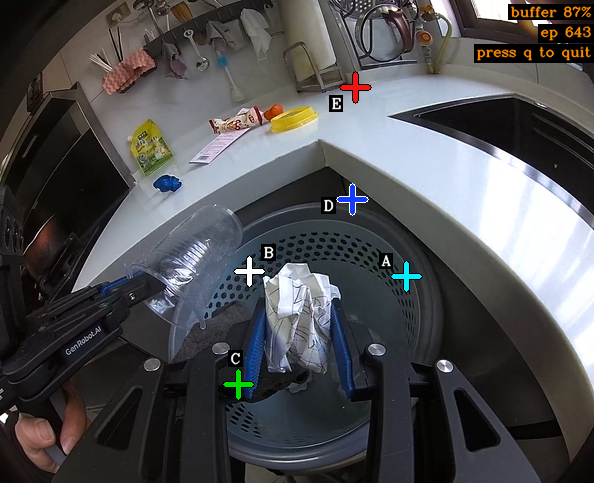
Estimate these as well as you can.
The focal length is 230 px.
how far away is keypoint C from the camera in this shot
Close to 6.3 centimetres.
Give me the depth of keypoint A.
The depth is 19.3 centimetres.
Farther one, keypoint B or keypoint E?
Keypoint E, I'd say.
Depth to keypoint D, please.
That's 29.8 centimetres.
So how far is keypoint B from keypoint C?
That's roughly 25.0 centimetres.
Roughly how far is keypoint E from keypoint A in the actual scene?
Roughly 52.6 centimetres in a straight line.
